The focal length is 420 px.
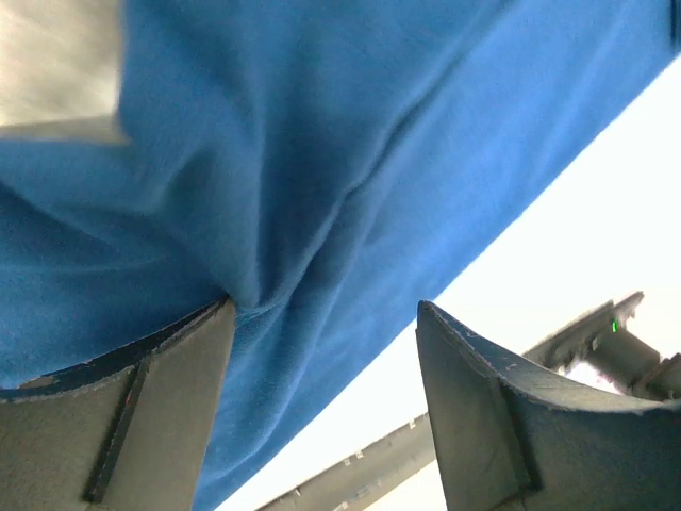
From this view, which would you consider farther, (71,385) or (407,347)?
(407,347)

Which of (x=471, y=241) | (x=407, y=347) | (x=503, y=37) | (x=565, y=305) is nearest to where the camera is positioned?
(x=503, y=37)

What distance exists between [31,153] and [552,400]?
115 millimetres

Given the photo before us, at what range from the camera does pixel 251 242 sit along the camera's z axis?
137 millimetres

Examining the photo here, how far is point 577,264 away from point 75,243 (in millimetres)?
362

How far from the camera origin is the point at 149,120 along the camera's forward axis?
101 mm

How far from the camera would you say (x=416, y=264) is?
0.201 metres

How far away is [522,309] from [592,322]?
0.183 m

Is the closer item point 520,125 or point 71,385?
point 71,385

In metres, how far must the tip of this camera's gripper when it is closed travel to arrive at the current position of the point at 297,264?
0.018

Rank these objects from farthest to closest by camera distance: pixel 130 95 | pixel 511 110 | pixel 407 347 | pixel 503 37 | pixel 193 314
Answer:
1. pixel 407 347
2. pixel 511 110
3. pixel 503 37
4. pixel 193 314
5. pixel 130 95

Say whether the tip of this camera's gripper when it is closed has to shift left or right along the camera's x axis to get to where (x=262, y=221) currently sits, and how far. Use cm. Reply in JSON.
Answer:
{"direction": "left", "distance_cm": 2.0}

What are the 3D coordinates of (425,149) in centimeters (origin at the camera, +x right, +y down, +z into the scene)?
(3.3, -4.2, 16.1)

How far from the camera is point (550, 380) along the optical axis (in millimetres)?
79

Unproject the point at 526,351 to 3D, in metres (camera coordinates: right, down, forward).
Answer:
(0.184, 0.092, 0.407)

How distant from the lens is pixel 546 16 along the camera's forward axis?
15.5 centimetres

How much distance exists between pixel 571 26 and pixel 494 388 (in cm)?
16.2

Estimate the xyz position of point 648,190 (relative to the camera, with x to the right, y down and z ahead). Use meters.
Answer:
(0.260, -0.057, 0.346)

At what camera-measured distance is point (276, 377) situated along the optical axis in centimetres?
18.6

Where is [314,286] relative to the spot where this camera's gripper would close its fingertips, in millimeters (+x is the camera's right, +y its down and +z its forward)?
(-4, -6, 17)

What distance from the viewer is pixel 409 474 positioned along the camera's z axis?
16.05 inches

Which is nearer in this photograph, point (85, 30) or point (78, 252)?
point (85, 30)

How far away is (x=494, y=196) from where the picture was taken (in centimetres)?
20.5

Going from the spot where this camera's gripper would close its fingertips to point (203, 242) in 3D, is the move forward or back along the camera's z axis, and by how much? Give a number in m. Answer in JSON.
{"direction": "back", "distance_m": 0.023}

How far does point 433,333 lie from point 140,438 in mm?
80

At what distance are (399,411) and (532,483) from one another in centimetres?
26.0

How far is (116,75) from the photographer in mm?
94
